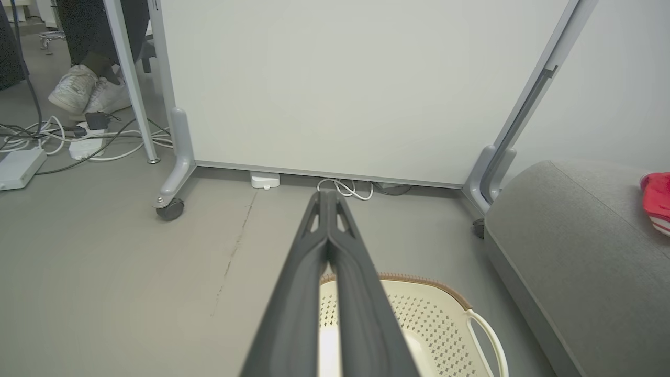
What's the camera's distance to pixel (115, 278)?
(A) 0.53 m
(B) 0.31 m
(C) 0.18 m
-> A
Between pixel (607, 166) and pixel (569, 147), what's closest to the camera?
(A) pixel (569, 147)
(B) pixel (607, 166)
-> B
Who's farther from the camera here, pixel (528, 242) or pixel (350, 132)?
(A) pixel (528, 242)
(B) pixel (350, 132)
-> B
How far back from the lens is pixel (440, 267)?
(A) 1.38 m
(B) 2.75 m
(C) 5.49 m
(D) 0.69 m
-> D
